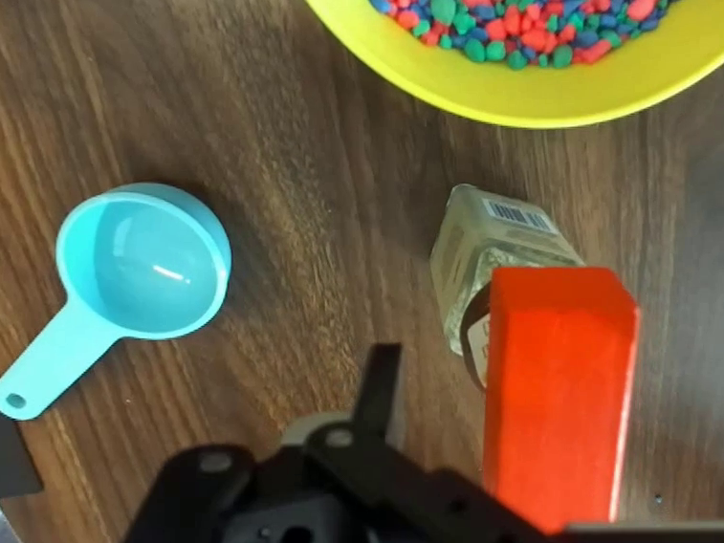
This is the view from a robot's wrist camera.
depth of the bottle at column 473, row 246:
23 cm
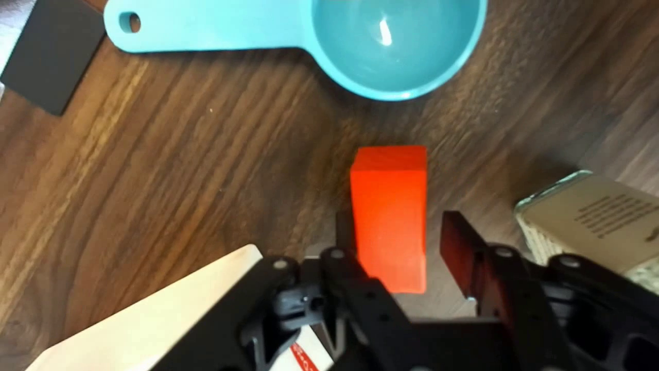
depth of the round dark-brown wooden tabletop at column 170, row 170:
17 cm
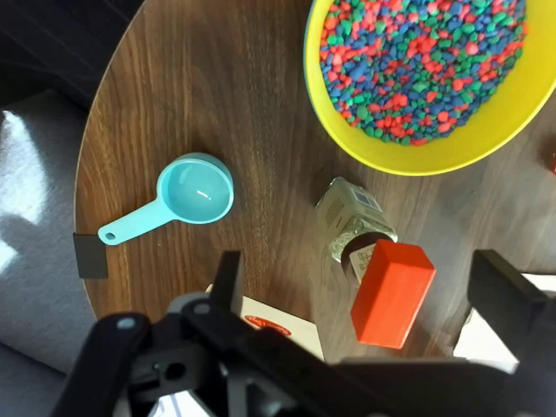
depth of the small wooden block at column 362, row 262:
29 cm
